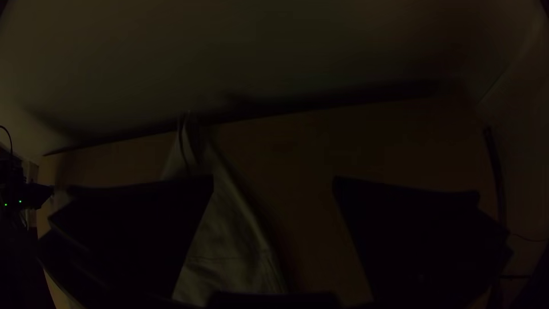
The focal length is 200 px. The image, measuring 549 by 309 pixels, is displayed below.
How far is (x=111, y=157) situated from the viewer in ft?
0.78

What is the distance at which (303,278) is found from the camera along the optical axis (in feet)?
0.49

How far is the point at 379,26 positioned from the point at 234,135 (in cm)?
19.2

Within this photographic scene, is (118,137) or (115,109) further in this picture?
(118,137)

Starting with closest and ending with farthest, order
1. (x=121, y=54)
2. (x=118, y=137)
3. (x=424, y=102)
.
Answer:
(x=121, y=54) < (x=424, y=102) < (x=118, y=137)

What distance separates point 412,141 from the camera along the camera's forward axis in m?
0.18

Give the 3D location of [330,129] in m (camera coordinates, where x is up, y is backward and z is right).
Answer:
(0.002, -0.206, 0.061)

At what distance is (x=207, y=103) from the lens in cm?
24.2

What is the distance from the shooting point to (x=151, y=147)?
231 mm

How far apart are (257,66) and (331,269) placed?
21.7cm

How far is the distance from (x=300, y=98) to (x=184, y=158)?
163mm

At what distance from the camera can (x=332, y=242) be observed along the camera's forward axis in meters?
0.16

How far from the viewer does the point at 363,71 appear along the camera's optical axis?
21.2cm

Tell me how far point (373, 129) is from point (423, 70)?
0.427 ft

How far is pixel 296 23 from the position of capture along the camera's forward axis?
5.78 inches

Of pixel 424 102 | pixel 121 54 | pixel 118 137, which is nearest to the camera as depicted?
pixel 121 54

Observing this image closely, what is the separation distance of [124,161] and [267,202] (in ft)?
0.73

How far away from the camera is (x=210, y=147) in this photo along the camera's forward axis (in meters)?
0.22

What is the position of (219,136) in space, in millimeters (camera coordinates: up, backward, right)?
(-7, -222, -63)

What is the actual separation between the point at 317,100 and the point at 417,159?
0.15m

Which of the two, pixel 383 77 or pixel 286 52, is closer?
pixel 286 52

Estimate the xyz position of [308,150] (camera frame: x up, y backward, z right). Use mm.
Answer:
(-21, -201, 36)

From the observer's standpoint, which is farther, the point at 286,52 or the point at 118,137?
the point at 118,137
